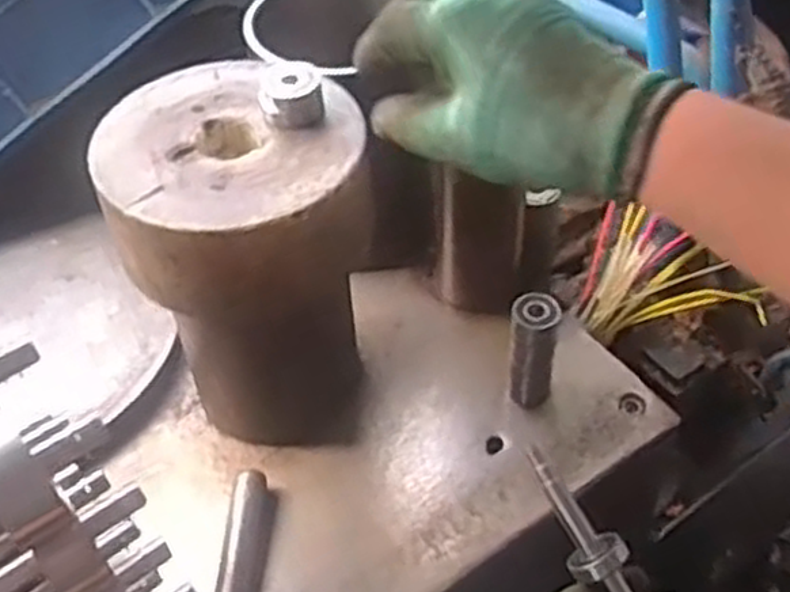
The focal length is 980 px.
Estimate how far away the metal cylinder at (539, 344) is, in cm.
66.9
